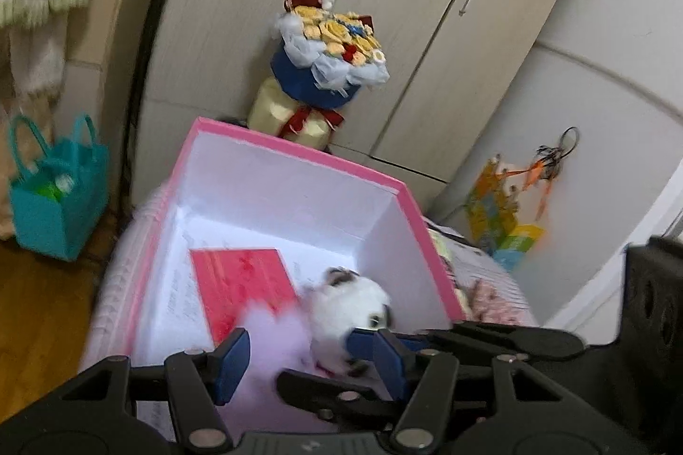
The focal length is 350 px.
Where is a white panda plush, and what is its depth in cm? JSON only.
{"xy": [347, 301], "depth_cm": 24.5}
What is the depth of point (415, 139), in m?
1.07
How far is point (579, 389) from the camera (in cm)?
10.7
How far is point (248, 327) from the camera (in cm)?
27.5
